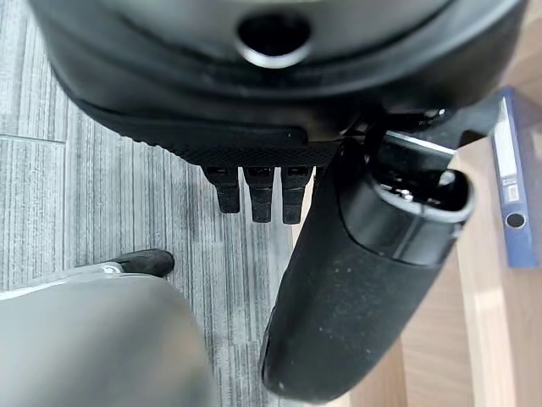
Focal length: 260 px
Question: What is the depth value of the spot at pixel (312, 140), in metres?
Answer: Close to 0.064 metres.

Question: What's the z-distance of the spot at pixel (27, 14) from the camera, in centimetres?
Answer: About 52.0 centimetres from the camera.

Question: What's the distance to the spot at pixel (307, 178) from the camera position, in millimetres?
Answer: Roughly 138 millimetres.

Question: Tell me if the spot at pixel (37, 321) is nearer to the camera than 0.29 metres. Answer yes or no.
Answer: yes

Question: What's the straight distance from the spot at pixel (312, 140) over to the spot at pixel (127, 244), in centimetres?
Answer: Around 61.2 centimetres.

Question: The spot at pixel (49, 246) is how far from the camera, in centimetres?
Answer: Estimated at 50.3 centimetres.

